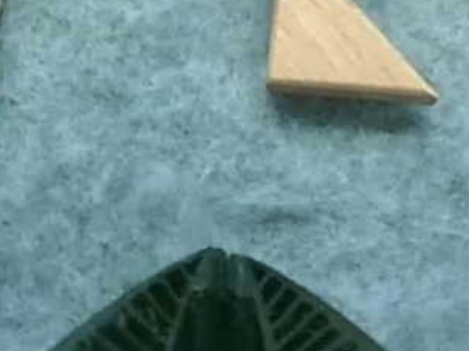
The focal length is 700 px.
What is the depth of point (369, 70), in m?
0.14
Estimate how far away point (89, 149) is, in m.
0.15
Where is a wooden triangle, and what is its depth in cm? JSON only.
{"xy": [332, 51], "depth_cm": 14.3}
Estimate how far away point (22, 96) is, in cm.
15.2
